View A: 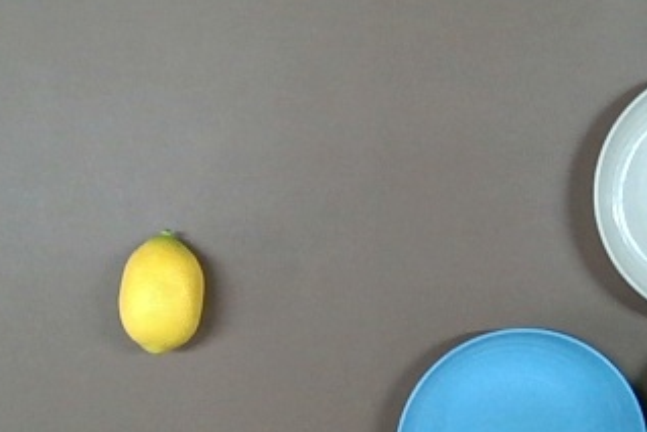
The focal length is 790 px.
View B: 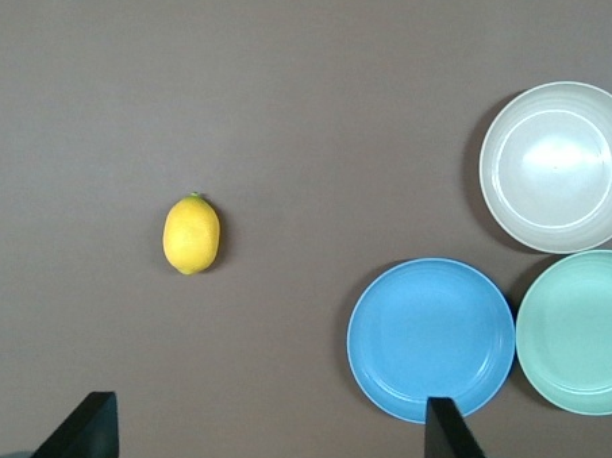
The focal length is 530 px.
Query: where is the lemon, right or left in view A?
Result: left
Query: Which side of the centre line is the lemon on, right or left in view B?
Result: left
